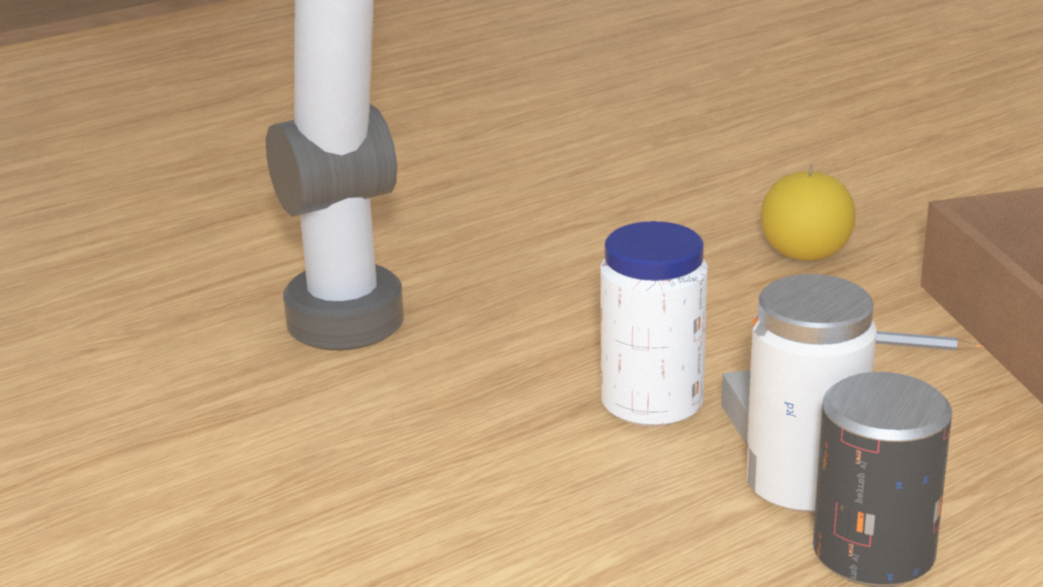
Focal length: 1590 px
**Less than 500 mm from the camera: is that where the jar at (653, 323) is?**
no

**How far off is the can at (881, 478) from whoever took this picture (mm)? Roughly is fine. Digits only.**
909

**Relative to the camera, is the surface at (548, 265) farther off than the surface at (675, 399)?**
yes

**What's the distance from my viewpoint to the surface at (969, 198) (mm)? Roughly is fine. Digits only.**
1262

